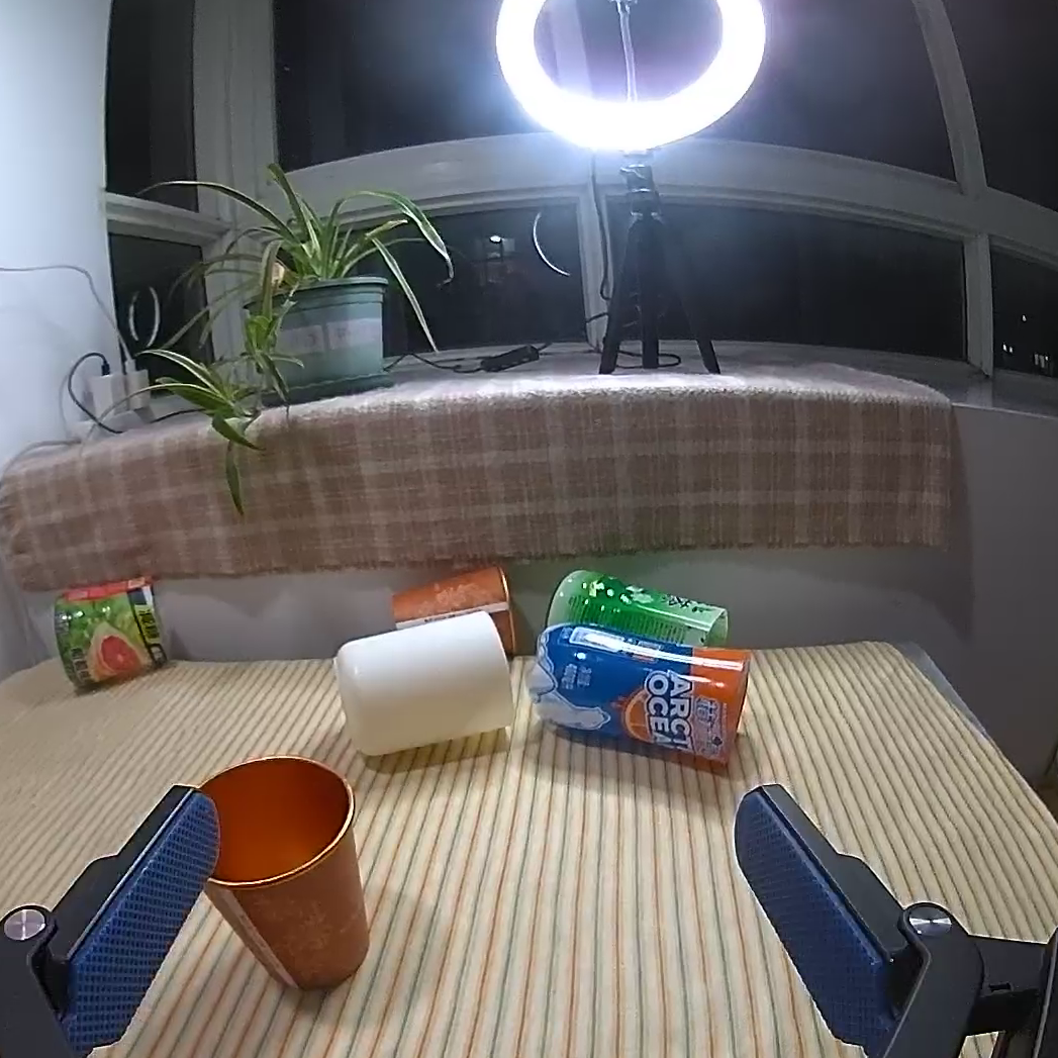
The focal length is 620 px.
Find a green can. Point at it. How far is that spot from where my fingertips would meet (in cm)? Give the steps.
Where the fingertips would meet: pixel (482, 779), depth ≈ 12.9 cm
Green can: pixel (587, 597), depth ≈ 41.7 cm
Forward = object depth − fingertip depth = 41.7 − 12.9 = 28.8 cm
Right of the fingertips ≈ 7.4 cm
Down from the fingertips ≈ -4.4 cm
Straight-line distance = √(forward² + right² + down²) = √(28.8² + 7.4² + (-4.4)²) = 30.1 cm
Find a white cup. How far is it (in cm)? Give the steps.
Pixel: (424, 684)
Edges: (341, 703), (508, 665)
Size in pixels = √((508 − 341)² + (703 − 665)²) = 171 px
Actual size ≈ 9.6 cm
Depth = focal length × actual size / size in pixels = 620 × 9.6 / 171 = 34.8 cm
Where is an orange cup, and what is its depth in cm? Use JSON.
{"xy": [284, 884], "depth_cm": 18.4}
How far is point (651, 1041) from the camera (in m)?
0.189
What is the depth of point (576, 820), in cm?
30.8
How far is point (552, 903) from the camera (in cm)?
26.0
